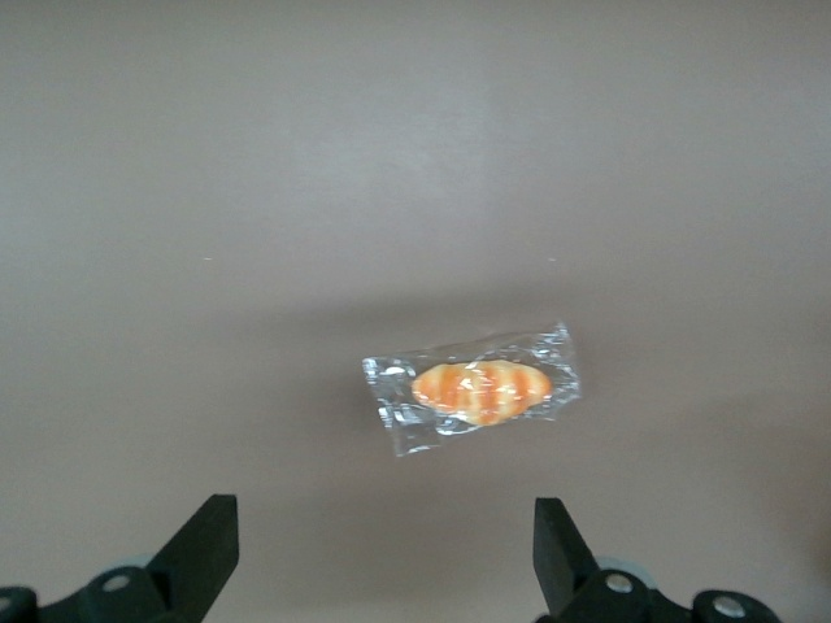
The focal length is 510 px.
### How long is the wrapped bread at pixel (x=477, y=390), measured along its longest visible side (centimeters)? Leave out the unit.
19.9

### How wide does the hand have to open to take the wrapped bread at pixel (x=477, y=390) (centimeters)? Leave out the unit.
8.1

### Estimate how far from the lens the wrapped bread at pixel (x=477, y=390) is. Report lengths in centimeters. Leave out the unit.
47.1

